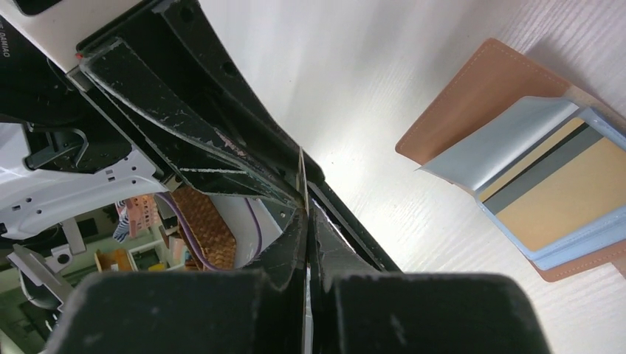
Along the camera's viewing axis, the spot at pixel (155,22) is 152 millimeters out.
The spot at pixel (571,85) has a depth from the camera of 189 millimeters.
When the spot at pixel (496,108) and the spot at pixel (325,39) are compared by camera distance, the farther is the spot at pixel (325,39).
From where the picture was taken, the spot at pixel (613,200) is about 188 millimeters away.
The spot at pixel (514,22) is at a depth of 211 millimeters.
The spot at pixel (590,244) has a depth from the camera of 204 millimeters.
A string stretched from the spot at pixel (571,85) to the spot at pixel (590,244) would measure 102 millimeters.
